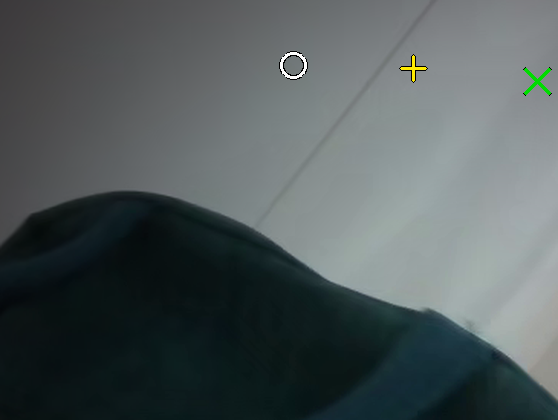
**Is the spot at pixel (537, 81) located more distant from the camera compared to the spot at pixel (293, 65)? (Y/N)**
Y

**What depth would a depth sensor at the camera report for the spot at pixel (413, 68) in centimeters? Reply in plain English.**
Looking through the camera, the spot at pixel (413, 68) is about 72.3 cm away.

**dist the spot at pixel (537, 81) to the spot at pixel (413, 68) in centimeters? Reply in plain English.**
The direct distance between the spot at pixel (537, 81) and the spot at pixel (413, 68) works out to 22.6 cm.

